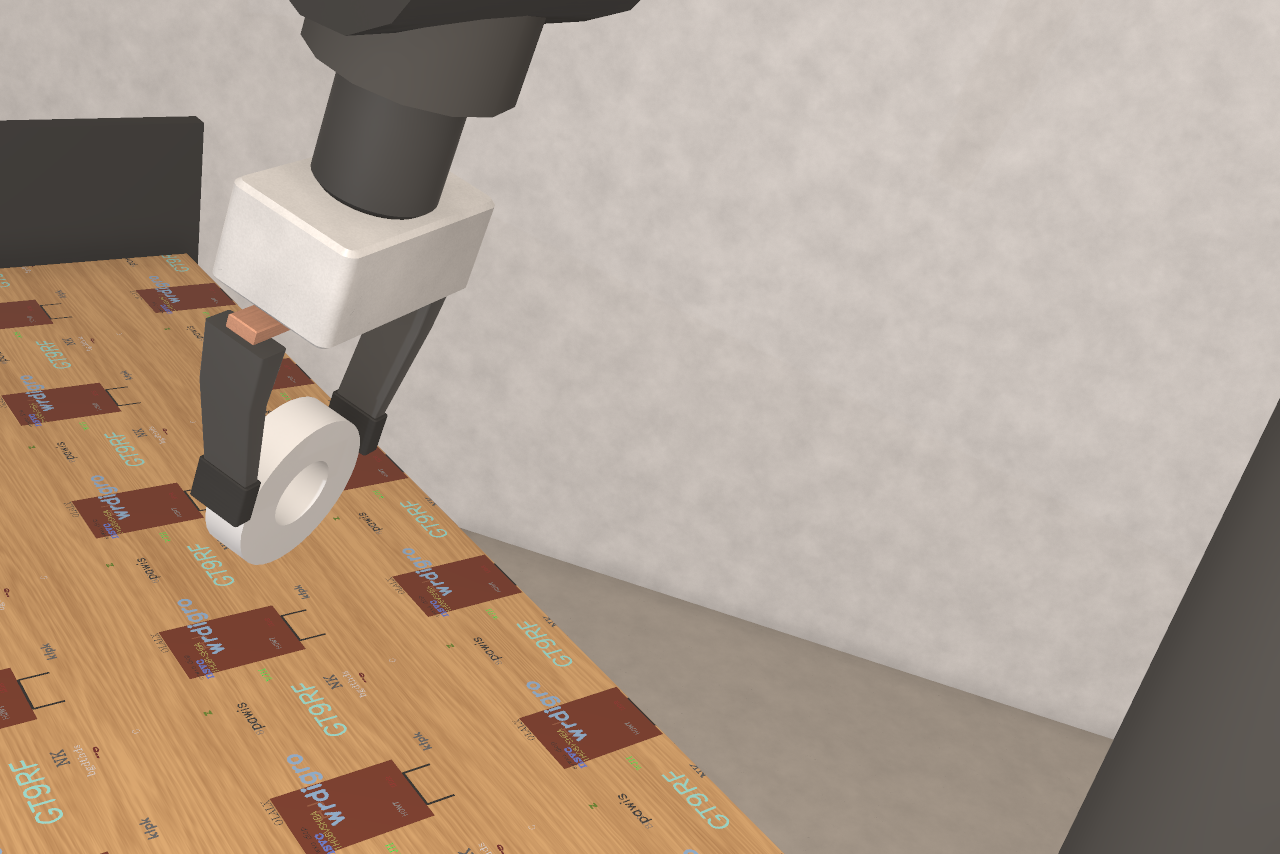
The point at (337, 279) and the point at (1194, 391): which of them is farther from the lens? -> point at (1194, 391)
The point at (1106, 38) and the point at (243, 450): which of them is farther from the lens? -> point at (1106, 38)
The point at (329, 533) and the point at (381, 292): which of them is farther from the lens? -> point at (329, 533)
